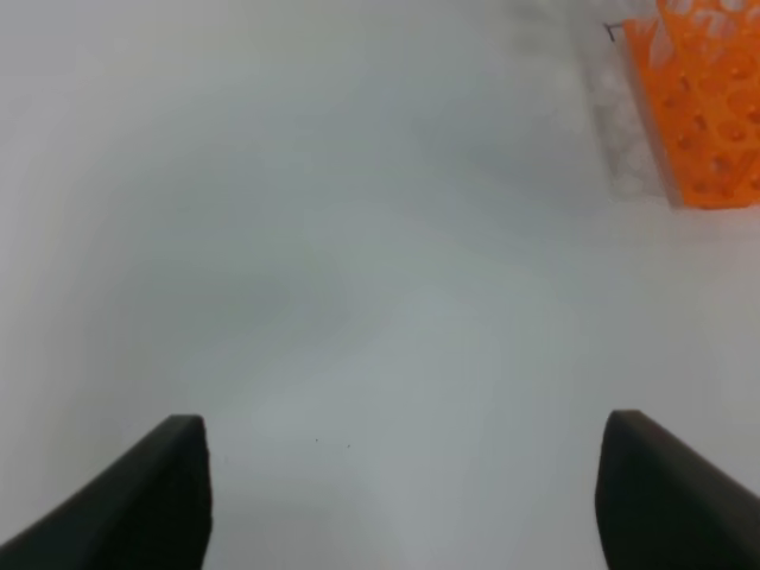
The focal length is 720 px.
<question>left or right to line up w/ the rack at (702, 108)?</question>
<answer>right</answer>
<question>Going 70cm along the direction the fingers point: short of the rack at (702, 108) still? True or false?</question>
<answer>False</answer>
